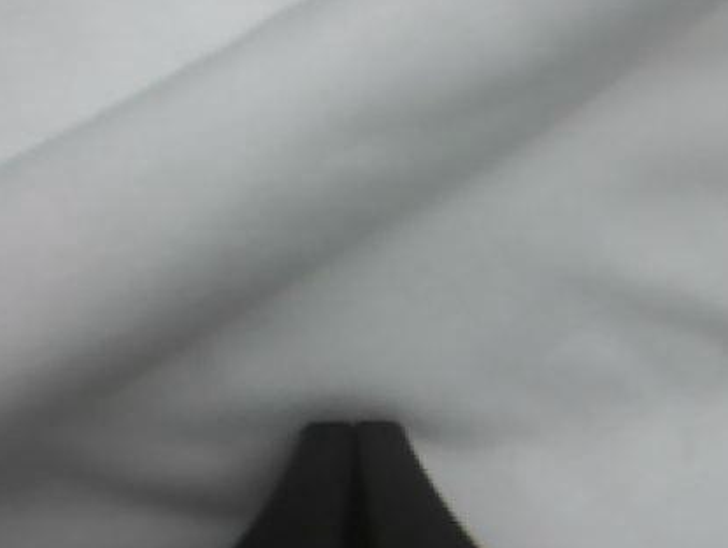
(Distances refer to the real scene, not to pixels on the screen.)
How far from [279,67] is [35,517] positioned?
6.8 cm

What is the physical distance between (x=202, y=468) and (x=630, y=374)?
2.51 inches

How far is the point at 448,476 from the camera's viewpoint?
0.126 meters

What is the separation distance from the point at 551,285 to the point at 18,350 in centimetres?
7.3

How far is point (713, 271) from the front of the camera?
0.130 meters

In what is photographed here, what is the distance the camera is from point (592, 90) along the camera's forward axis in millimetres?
129

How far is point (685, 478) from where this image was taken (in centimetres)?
13.4

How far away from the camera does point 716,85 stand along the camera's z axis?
13.1cm

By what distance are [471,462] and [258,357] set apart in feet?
0.114

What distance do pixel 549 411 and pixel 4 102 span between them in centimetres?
8.7

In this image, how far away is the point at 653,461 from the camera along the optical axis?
0.133 m

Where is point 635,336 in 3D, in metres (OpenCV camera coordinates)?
(0.040, 0.009, 0.130)

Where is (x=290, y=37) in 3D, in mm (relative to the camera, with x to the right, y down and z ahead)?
(-10, -32, 117)

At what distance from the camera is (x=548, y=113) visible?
12.7 cm

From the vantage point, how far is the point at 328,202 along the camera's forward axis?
118mm

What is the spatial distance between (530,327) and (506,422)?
0.047 ft

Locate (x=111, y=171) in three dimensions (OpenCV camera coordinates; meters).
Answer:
(-0.033, -0.013, 0.111)

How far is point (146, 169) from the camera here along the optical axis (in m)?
0.112
